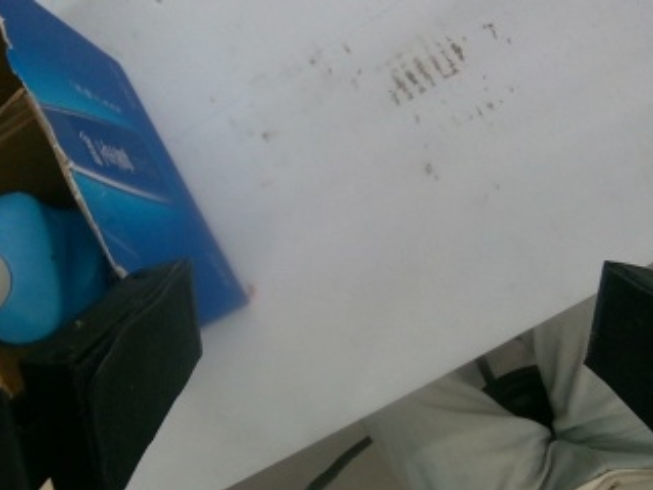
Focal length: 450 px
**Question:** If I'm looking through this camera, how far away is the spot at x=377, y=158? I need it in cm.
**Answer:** 38.3 cm.

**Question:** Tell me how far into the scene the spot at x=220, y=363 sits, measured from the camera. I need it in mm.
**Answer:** The depth is 400 mm.

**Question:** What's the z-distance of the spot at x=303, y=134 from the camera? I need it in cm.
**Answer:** 38.9 cm, roughly.

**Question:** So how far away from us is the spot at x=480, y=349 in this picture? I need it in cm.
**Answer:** 37.7 cm.

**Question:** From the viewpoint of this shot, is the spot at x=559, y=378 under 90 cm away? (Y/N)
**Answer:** Y.

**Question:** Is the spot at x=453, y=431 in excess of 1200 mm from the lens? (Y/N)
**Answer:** N.

